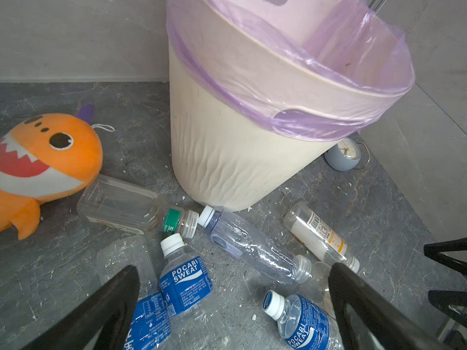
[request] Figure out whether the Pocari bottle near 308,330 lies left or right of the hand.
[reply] right
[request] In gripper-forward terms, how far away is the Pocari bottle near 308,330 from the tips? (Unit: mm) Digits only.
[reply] 85
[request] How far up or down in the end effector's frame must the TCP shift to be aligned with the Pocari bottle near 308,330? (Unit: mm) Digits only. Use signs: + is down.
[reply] 225
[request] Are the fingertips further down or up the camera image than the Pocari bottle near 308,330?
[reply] up
